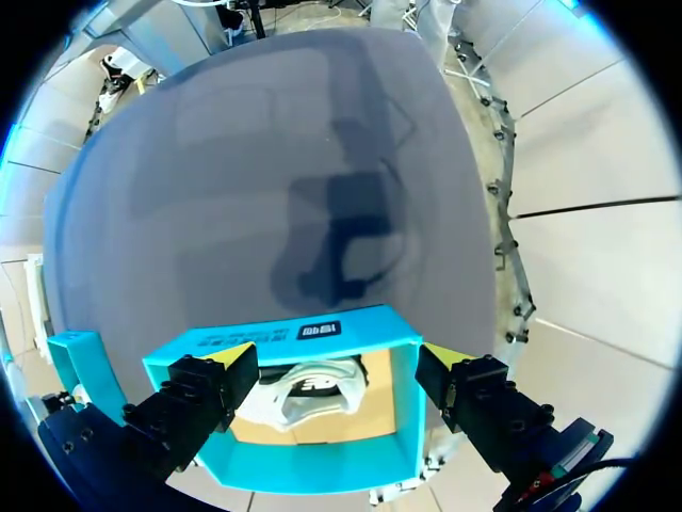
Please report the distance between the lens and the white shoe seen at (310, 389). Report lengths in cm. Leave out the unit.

30.4

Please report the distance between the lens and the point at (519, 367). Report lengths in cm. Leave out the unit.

121.6

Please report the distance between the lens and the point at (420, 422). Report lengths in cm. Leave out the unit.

22.4

